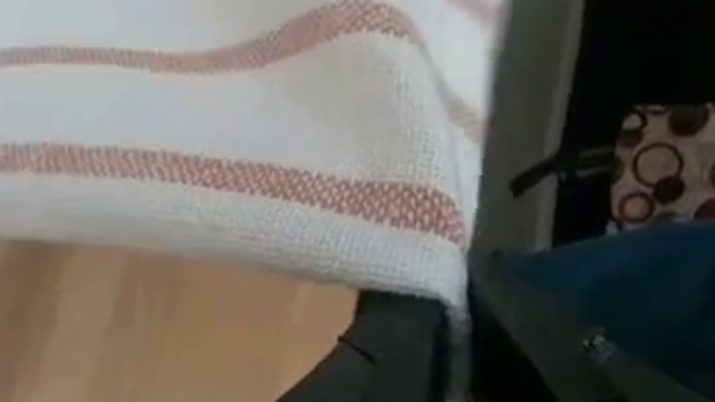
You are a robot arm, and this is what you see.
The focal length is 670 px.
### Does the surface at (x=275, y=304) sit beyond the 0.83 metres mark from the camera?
No.

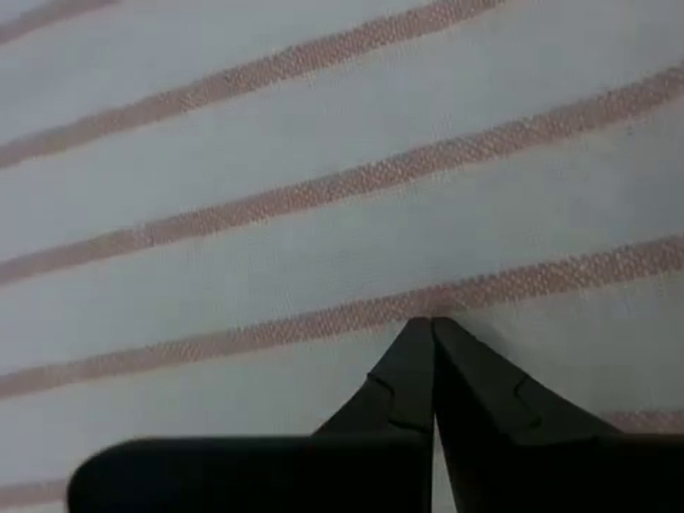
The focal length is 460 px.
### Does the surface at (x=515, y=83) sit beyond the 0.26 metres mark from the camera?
No.

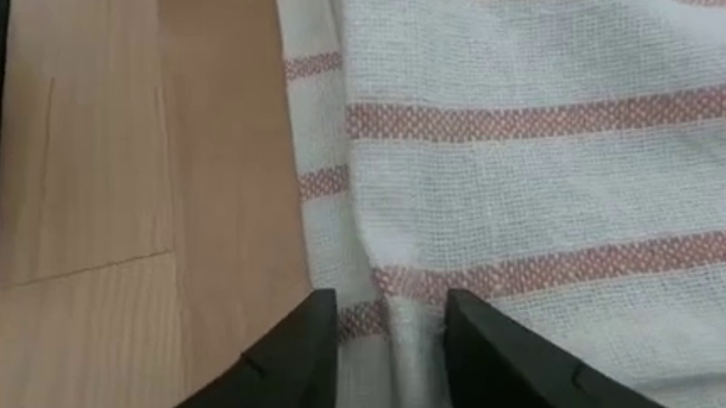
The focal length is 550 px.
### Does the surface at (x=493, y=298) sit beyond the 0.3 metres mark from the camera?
No.

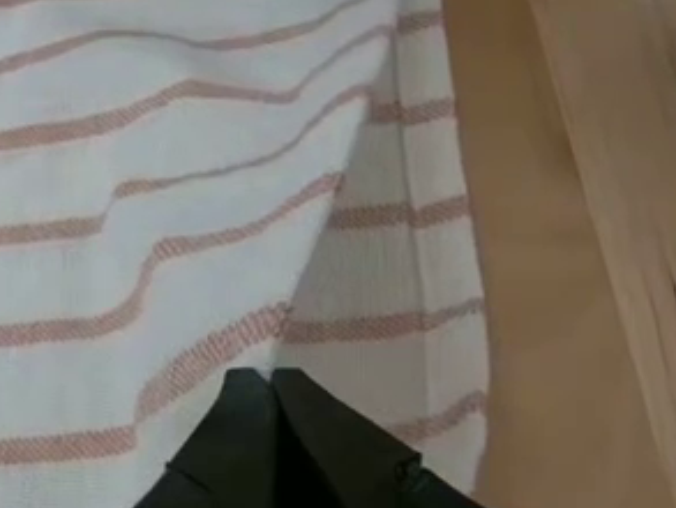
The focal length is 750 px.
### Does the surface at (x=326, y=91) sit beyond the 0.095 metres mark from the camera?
Yes.

